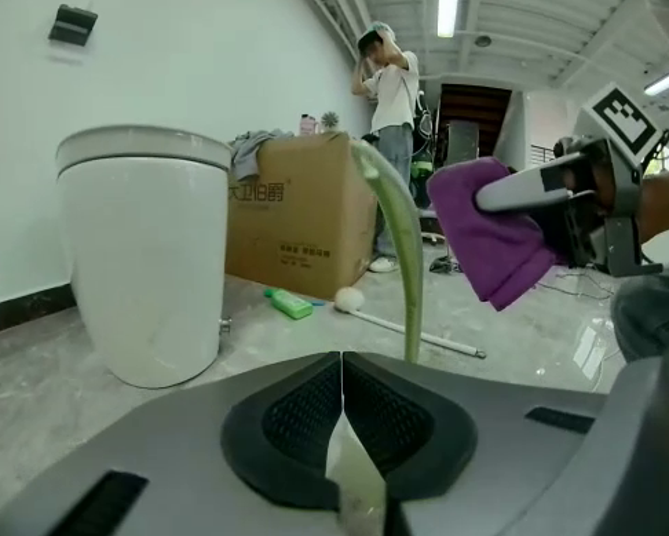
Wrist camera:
Q1. Let me know the depth of pixel (299, 86).
A1. 55.2 inches

Q2. distance from camera to pixel (231, 83)?
A2. 34.7 inches

Q3. Quick one: depth of pixel (270, 150)?
A3. 30.2 inches

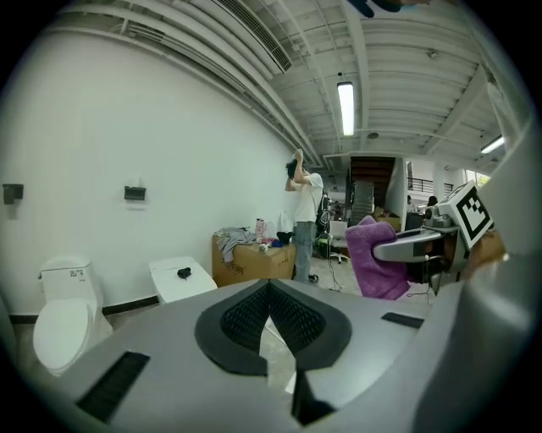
Q4. Let me know the depth of pixel (200, 113).
A4. 40.4 inches

Q5. distance from camera to pixel (313, 277)?
A5. 68.3 inches

Q6. Quick one: depth of pixel (190, 283)?
A6. 27.8 inches

